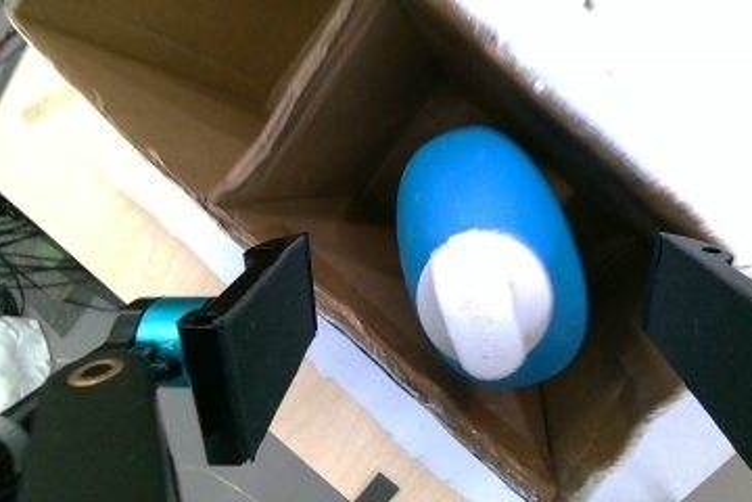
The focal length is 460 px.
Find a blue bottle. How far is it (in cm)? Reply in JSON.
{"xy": [494, 277], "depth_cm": 9.8}
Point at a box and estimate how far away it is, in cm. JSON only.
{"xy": [318, 130], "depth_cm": 17.7}
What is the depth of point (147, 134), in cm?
15.8
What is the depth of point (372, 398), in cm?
33.7
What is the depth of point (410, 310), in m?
0.190
